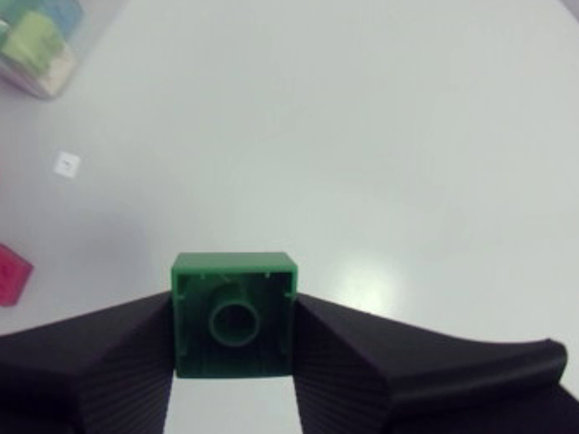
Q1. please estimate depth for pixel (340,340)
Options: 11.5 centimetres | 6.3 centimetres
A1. 6.3 centimetres

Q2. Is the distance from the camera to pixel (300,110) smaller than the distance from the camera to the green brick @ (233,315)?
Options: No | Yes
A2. No

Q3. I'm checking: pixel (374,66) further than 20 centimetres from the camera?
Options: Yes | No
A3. Yes

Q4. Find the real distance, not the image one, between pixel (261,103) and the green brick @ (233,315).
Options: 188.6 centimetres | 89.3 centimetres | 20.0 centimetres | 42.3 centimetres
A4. 20.0 centimetres

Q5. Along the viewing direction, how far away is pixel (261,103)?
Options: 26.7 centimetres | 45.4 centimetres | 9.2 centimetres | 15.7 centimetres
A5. 26.7 centimetres

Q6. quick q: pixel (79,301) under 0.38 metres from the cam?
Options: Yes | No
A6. Yes

